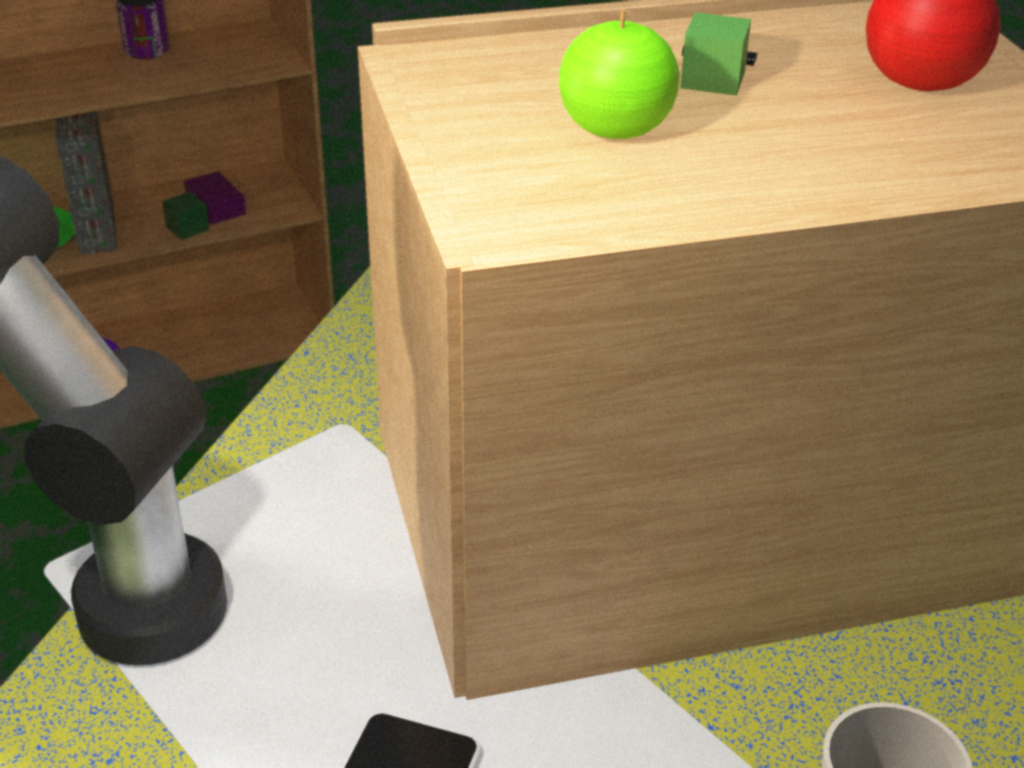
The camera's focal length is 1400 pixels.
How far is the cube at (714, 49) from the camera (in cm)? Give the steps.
Physical size ≈ 4.8 cm
Endpoints: (710, 91), (719, 15)
Apparent size = √((719 − 710)² + (91 − 15)²) = 77 px
Distance = focal length × physical size ÷ apparent size = 1400 × 4.8 ÷ 77 = 87.3 cm
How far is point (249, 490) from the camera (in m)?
1.059
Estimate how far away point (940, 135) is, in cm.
82.8
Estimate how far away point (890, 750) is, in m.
0.777
